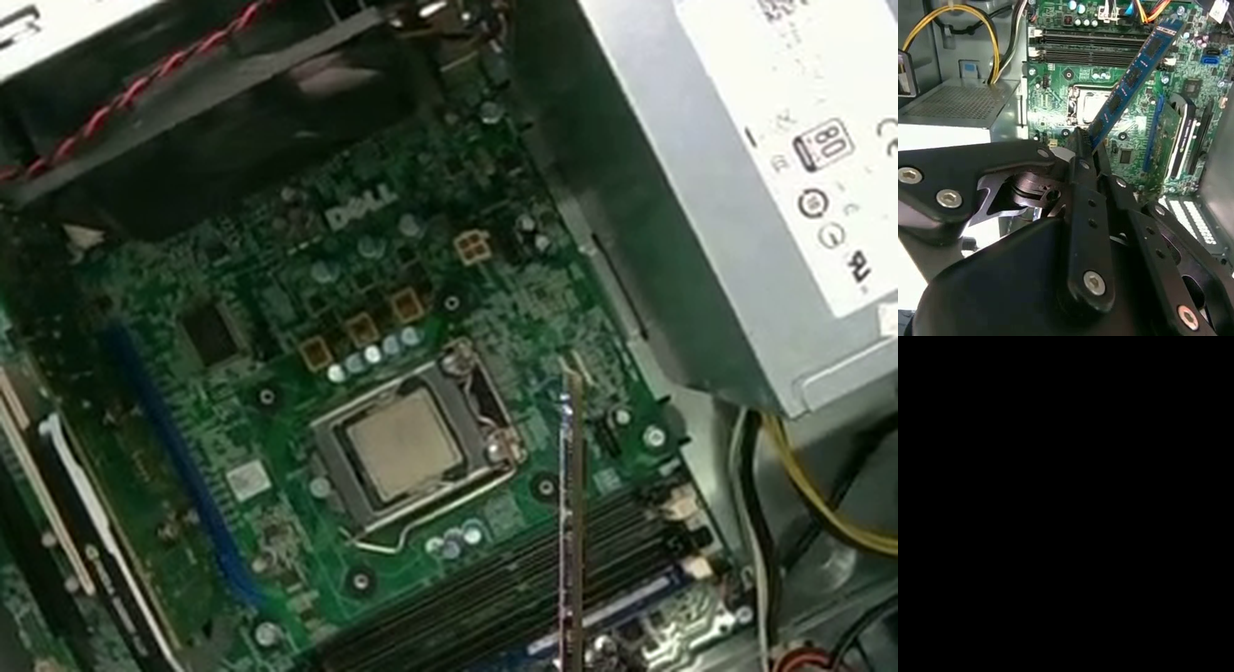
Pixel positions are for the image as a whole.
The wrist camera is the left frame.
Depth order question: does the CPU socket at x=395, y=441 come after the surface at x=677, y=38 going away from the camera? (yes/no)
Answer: Yes.
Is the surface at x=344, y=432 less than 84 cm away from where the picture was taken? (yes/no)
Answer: Yes.
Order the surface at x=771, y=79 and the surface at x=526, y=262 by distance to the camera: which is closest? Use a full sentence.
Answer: Of the two, the surface at x=771, y=79 and the surface at x=526, y=262, the one nearest the camera is the surface at x=771, y=79.
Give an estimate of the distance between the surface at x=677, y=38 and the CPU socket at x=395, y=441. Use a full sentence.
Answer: Going straight from the surface at x=677, y=38 to the CPU socket at x=395, y=441 covers 18.7 cm.
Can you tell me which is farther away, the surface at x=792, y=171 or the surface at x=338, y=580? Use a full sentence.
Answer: In terms of distance to the camera, between the surface at x=792, y=171 and the surface at x=338, y=580 the larger belongs to the surface at x=338, y=580.
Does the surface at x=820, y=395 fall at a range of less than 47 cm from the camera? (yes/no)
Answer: Yes.
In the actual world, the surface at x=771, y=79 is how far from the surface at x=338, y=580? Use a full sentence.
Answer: The 3D distance between the surface at x=771, y=79 and the surface at x=338, y=580 comes to 23.4 cm.
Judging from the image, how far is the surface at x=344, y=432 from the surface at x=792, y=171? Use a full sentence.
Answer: The straight-line distance between the surface at x=344, y=432 and the surface at x=792, y=171 is 19.4 cm.
